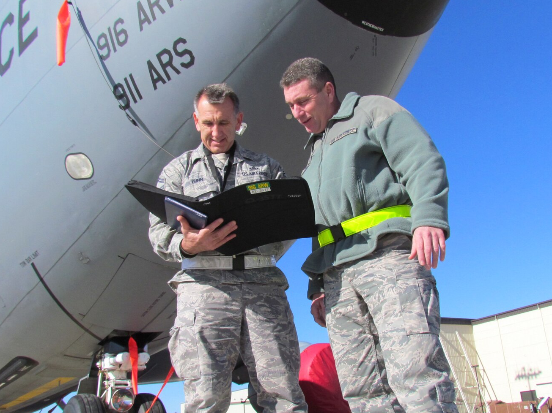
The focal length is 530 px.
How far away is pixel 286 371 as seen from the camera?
2.21 meters

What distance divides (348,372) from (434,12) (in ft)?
7.38

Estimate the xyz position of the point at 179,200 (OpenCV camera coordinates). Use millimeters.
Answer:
(-371, -22, 2070)

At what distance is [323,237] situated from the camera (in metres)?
2.26

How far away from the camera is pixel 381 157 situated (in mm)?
2244

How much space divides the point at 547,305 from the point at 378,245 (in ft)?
133

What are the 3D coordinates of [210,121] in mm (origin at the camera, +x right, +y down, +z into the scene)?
(-302, -390, 2504)

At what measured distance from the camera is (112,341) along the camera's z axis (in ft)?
15.4

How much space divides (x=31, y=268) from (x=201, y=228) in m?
2.68

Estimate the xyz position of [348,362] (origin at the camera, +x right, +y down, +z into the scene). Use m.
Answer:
(0.29, 0.63, 2.11)

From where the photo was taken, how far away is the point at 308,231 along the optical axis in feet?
7.26

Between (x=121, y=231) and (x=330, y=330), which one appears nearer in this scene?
(x=330, y=330)

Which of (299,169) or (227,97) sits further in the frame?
(299,169)

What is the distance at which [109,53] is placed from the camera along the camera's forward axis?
138 inches

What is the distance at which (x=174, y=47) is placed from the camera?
3.28 m

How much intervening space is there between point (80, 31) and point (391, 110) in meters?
2.42

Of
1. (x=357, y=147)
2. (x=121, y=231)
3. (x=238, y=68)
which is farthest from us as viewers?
(x=121, y=231)

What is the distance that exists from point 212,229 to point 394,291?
2.44ft

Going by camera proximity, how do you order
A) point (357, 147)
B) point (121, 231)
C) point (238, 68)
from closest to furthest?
point (357, 147) < point (238, 68) < point (121, 231)

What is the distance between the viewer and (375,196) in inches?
84.4

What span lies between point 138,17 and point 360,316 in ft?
7.71

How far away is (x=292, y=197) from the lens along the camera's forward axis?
6.96ft

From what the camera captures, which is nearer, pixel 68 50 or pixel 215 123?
pixel 215 123
